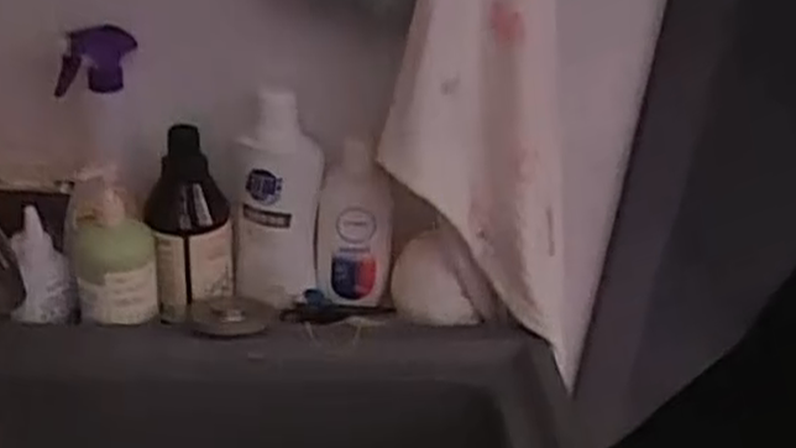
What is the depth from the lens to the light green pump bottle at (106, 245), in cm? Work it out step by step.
Edge pixels: (101, 166), (119, 325)
Real span parallel to the image plane ≈ 15.0 cm
Apparent span = √((119 - 101)² + (325 - 166)²) = 160 px
Focal length ≈ 940 px
Depth = focal length · real span / apparent span = 940 · 15.0 / 160 = 88.1 cm
